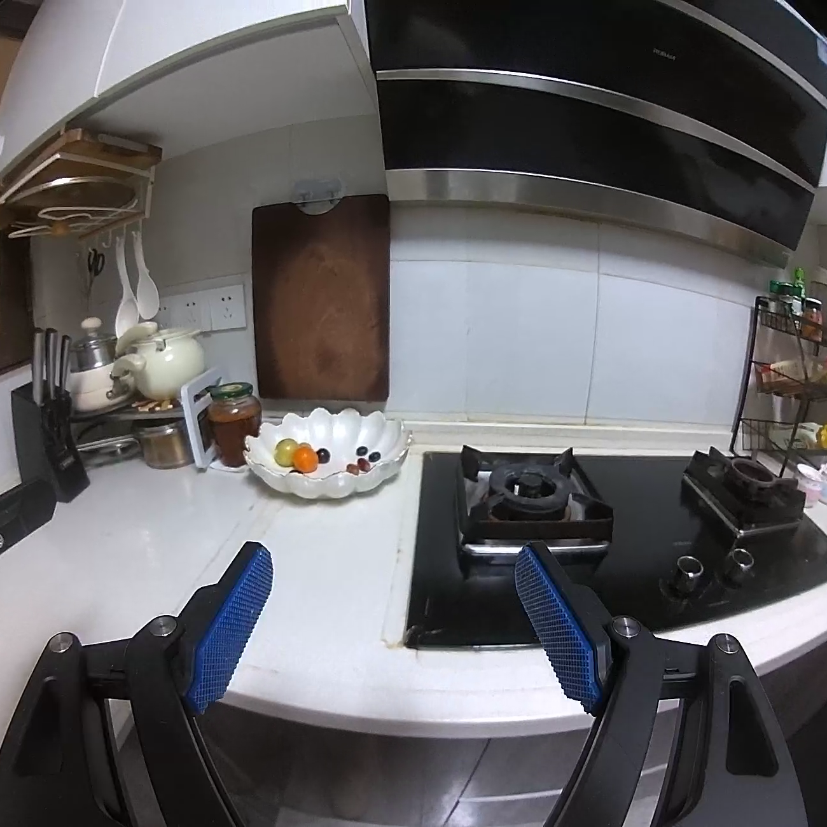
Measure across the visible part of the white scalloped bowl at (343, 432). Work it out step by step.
True size ≈ 27.6 cm
Edges: (245, 453), (407, 453)
Apparent size = 407 − 245 = 162 px
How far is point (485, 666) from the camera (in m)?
0.316
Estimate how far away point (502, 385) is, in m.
0.748
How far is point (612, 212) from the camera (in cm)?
51.1
